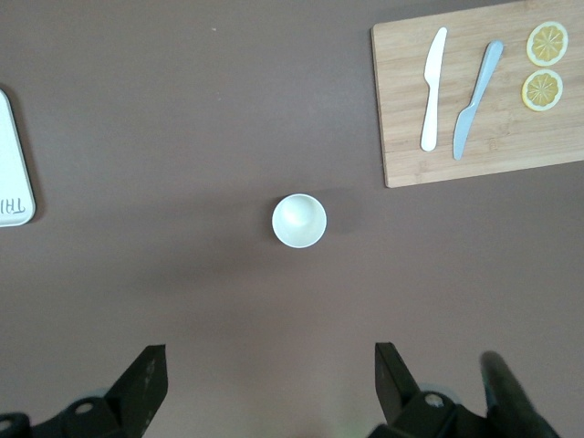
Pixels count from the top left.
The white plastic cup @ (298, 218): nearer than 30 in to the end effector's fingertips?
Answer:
Yep
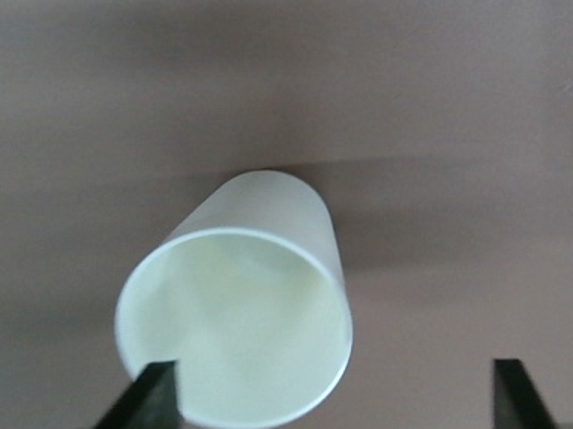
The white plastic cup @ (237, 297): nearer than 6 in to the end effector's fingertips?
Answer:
Yep
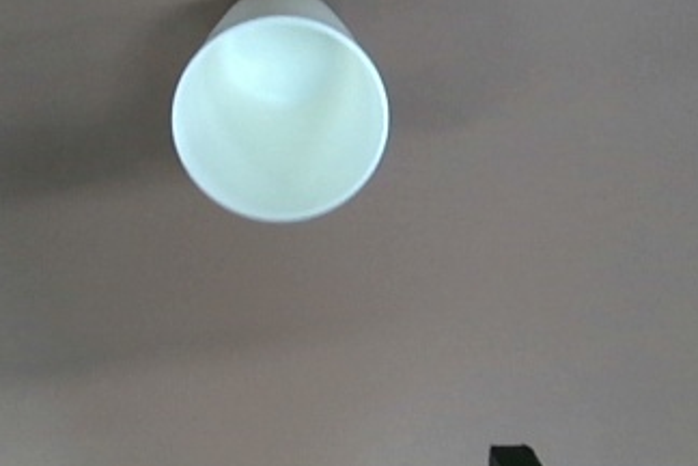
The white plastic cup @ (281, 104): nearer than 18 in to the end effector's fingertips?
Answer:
Yep
